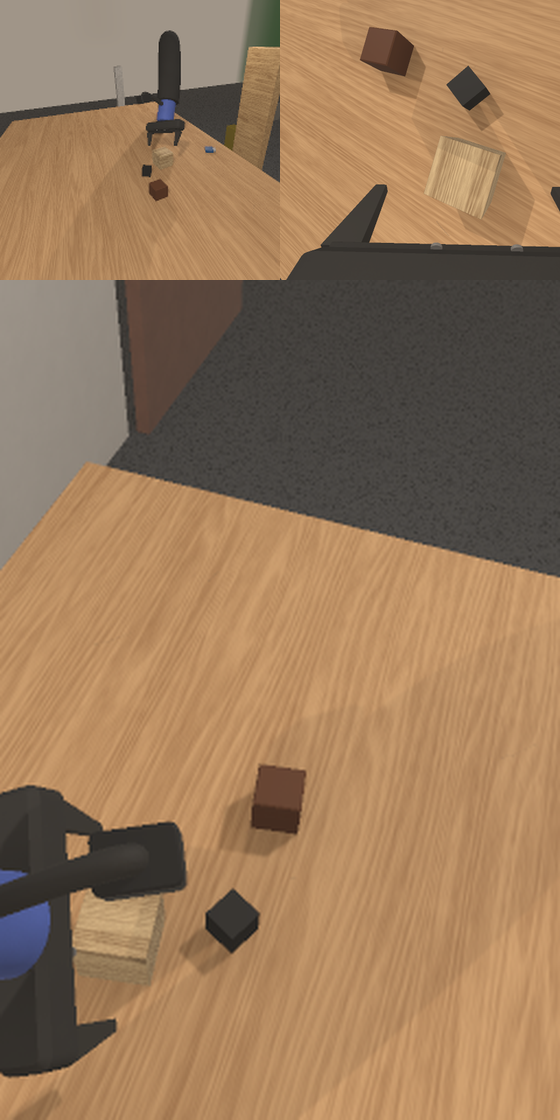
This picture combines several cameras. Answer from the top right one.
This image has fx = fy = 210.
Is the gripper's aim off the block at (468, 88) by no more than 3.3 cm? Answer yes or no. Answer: no
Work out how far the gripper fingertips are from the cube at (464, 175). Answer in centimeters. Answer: 1.7
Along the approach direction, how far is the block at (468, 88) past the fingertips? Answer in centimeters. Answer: 7.2
